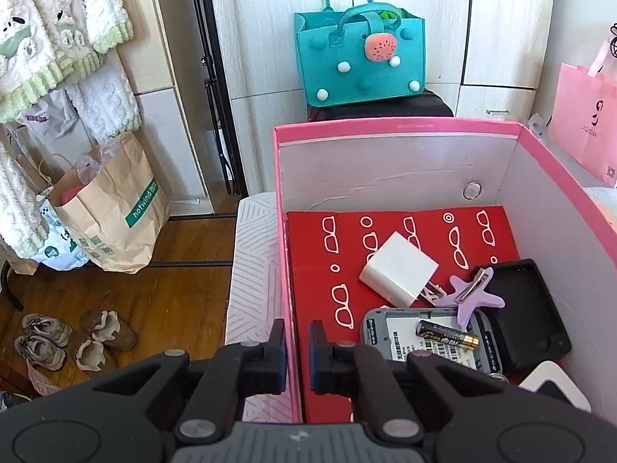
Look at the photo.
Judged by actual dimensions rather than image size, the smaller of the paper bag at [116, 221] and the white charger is the white charger.
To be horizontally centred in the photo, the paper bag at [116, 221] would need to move right.
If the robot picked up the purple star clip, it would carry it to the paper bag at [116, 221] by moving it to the left in the frame.
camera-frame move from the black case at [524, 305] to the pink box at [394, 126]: 10 cm to the left, 13 cm up and 2 cm forward
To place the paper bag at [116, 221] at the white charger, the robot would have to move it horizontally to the right in the image.
